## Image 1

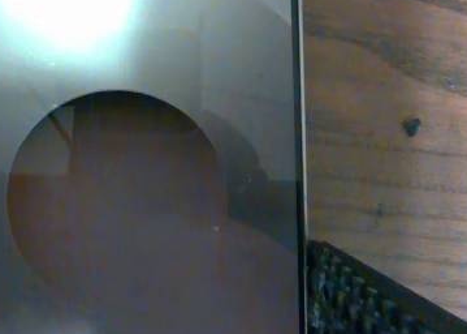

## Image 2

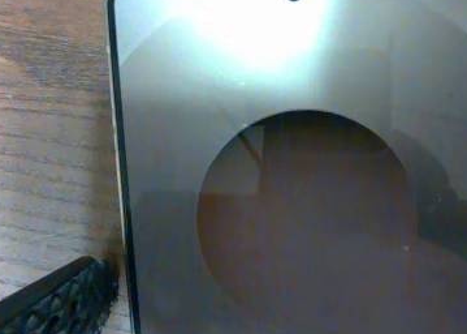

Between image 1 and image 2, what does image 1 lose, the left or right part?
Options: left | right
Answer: left
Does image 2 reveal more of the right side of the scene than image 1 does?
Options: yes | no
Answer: no
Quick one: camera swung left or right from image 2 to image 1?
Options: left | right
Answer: right
